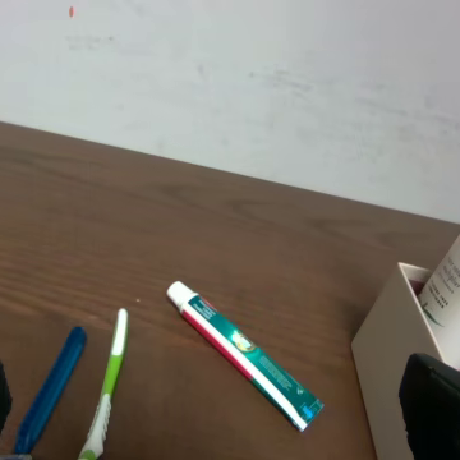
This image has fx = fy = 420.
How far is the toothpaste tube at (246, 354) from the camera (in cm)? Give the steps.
Actual size ~ 14.5 cm
Edge pixels: (173, 283), (313, 418)
Apparent size = sqrt((313 - 173)**2 + (418 - 283)**2) = 194 px
Depth = focal length * actual size / apparent size = 420 * 14.5 / 194 = 31.4 cm
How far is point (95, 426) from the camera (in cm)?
23.9
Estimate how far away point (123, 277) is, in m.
0.372
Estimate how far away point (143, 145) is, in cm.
60.6
